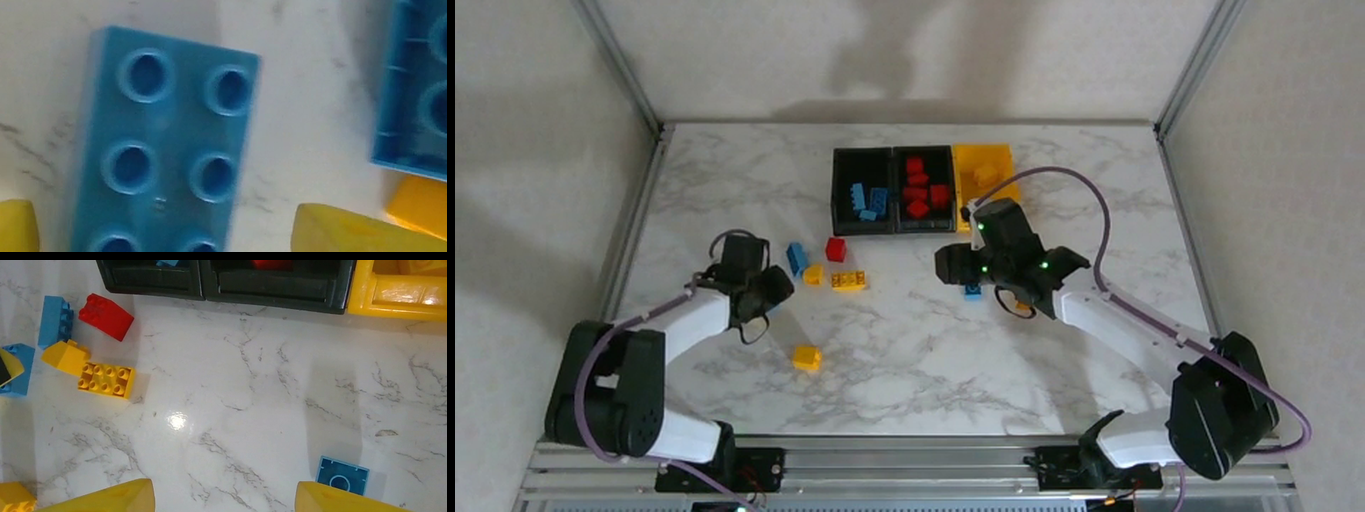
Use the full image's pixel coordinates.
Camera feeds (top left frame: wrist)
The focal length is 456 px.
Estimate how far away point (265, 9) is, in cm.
11.0
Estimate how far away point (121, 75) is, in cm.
7.7
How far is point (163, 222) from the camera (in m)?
0.08
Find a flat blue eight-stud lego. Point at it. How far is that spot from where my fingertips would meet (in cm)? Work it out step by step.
Where the fingertips would meet: pixel (165, 225), depth ≈ 9.5 cm
Flat blue eight-stud lego: pixel (163, 191), depth ≈ 8.1 cm
Ahead = object depth − fingertip depth = 8.1 − 9.5 = -1.4 cm
Right of the fingertips ≈ -0.1 cm
Down from the fingertips ≈ -1.1 cm
Straight-line distance = √(ahead² + right² + down²) = √((-1.4)² + (-0.1)² + (-1.1)²) = 1.8 cm
